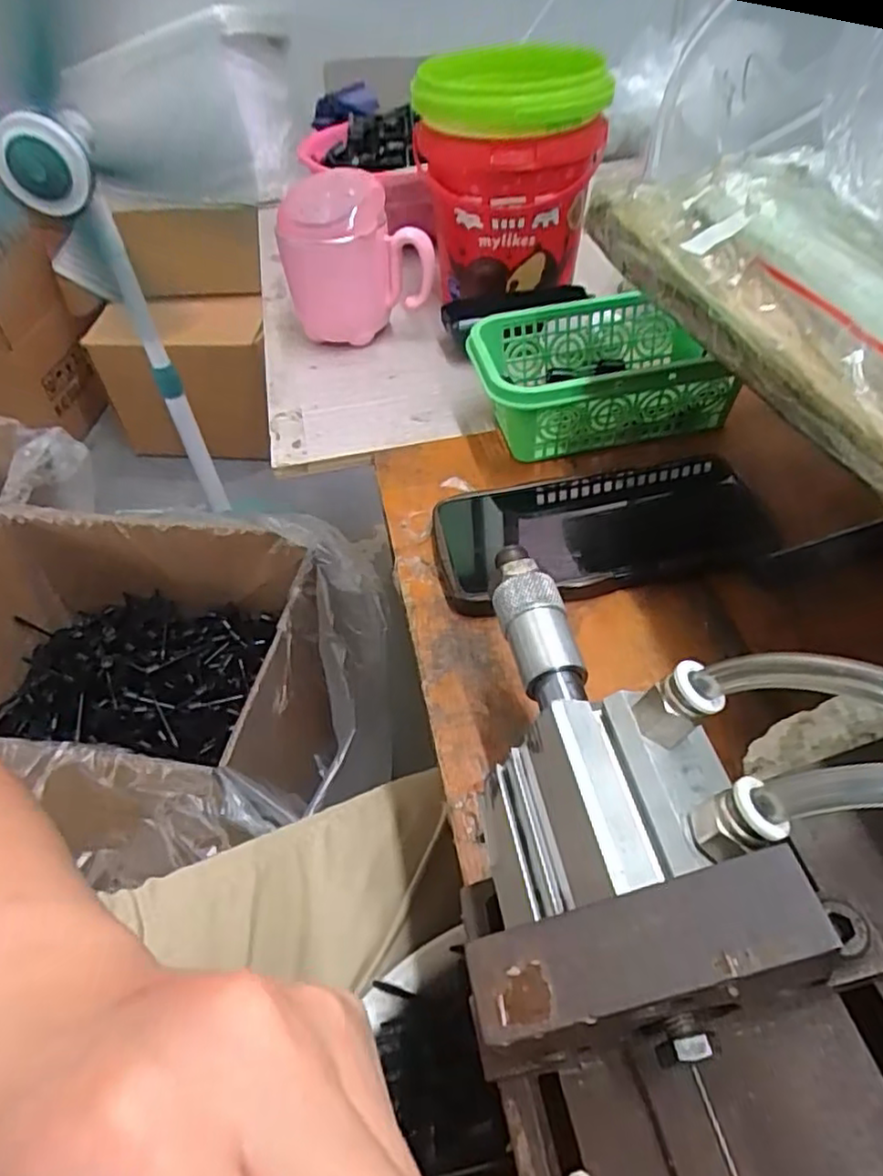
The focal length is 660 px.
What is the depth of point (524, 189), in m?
0.429
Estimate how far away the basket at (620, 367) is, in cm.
40.2
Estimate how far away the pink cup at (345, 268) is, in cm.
49.2
